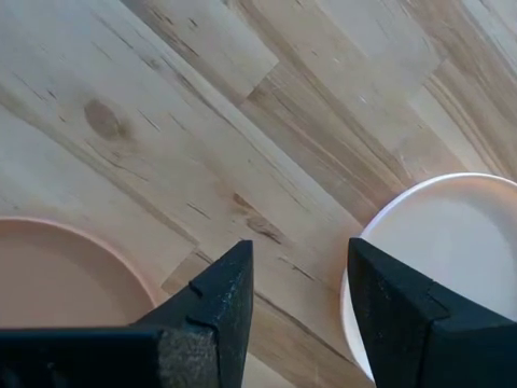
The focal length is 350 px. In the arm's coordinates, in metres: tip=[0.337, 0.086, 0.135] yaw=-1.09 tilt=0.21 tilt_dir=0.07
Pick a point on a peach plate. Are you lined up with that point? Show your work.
Peach plate: pixel (26, 268)
Spot straight below the gripper: (267, 187)
Gap right in the picture ≈ -0.166 m
Gap up in the picture ≈ -0.053 m
Picture right, in the arm's axes = (cos(yaw), sin(yaw)) = (cos(-1.09), sin(-1.09)) = (0.462, -0.887)
Picture up, in the arm's axes = (-sin(yaw), cos(yaw)) = (0.887, 0.462)
Move = gap right × picture right + gap up × picture up = -0.166 × (0.462, -0.887) + (-0.053) × (0.887, 0.462) = (-0.124, 0.123) m
Goal = tip + move = (0.337, 0.086) + (-0.124, 0.123) = (0.213, 0.209) m
Length of the move = √((-0.124)² + 0.123²) = 0.175 m
Lined up (within 0.02 m)? 0.175 ≥ 0.02, so no
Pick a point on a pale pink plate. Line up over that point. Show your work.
Pale pink plate: pixel (467, 259)
Spot straight below the gripper: (267, 187)
Gap right in the picture ≈ 0.164 m
Gap up in the picture ≈ -0.063 m
Picture right, in the arm's axes = (cos(yaw), sin(yaw)) = (cos(-1.09), sin(-1.09)) = (0.462, -0.887)
Picture up, in the arm's axes = (-sin(yaw), cos(yaw)) = (0.887, 0.462)
Move = gap right × picture right + gap up × picture up = 0.164 × (0.462, -0.887) + (-0.063) × (0.887, 0.462) = (0.020, -0.175) m
Goal = tip + move = (0.337, 0.086) + (0.020, -0.175) = (0.357, -0.089) m
Length of the move = √(0.020² + (-0.175)²) = 0.176 m
Already lined up (within 0.02 m)? 0.176 ≥ 0.02, so no
